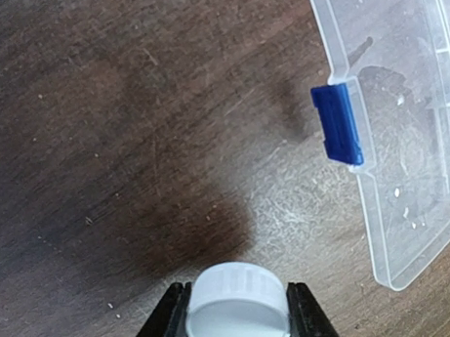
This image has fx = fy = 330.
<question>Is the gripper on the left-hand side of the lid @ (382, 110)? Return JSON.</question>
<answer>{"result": true}</answer>
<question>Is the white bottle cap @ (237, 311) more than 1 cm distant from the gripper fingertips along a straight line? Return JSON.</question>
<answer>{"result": true}</answer>
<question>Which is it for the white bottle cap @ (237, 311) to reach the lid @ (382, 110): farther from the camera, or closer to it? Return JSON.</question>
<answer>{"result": "farther"}</answer>
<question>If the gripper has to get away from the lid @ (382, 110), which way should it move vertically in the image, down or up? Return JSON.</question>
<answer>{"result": "down"}</answer>
